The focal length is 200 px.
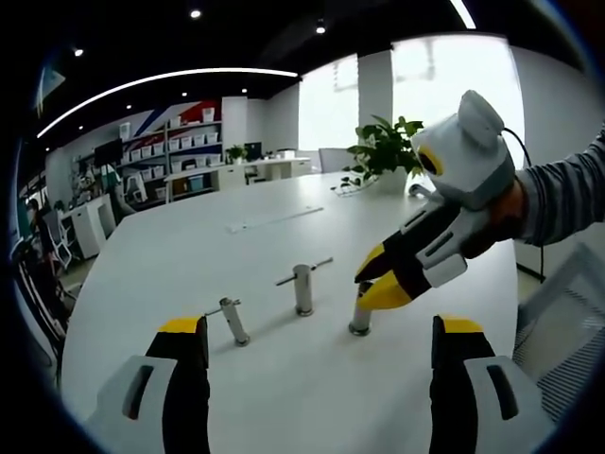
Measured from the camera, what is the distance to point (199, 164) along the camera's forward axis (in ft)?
13.74

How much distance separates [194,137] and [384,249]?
5308 mm

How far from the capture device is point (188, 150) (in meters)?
3.96

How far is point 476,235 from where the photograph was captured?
10.7cm

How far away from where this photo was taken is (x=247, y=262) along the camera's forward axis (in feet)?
1.13

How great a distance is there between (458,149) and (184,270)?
41.2 centimetres

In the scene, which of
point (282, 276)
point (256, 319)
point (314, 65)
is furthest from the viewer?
point (314, 65)

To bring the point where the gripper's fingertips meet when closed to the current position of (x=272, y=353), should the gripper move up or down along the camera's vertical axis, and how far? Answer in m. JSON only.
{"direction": "down", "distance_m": 0.070}

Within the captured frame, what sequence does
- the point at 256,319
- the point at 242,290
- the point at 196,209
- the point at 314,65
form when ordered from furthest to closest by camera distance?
the point at 314,65
the point at 196,209
the point at 242,290
the point at 256,319

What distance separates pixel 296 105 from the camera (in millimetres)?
4116

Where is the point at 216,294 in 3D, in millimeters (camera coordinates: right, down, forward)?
(-145, 93, 259)

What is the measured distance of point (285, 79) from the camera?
13.531 feet

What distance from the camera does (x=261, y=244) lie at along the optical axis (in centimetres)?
40.9

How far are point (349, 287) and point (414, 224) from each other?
147 mm

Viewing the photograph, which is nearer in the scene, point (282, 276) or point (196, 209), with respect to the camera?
point (282, 276)

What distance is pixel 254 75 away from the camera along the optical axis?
3.81m

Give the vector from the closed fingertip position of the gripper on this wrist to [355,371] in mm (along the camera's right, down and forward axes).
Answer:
(37, 78, 42)

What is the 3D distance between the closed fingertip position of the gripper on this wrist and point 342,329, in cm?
11.4

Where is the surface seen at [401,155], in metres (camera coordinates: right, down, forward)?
(0.359, -0.314, 0.729)

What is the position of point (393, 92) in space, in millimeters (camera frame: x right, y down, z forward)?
(1129, -1985, 2172)

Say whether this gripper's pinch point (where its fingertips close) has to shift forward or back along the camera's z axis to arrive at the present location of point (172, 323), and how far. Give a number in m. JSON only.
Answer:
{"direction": "back", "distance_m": 0.040}

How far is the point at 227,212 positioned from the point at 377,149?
0.65 m

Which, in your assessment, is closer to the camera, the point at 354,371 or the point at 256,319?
the point at 354,371

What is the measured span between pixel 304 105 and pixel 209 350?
4.81 metres

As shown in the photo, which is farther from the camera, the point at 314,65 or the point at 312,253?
the point at 314,65

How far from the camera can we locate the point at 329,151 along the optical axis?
1.71m

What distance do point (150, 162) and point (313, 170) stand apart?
405.9 cm
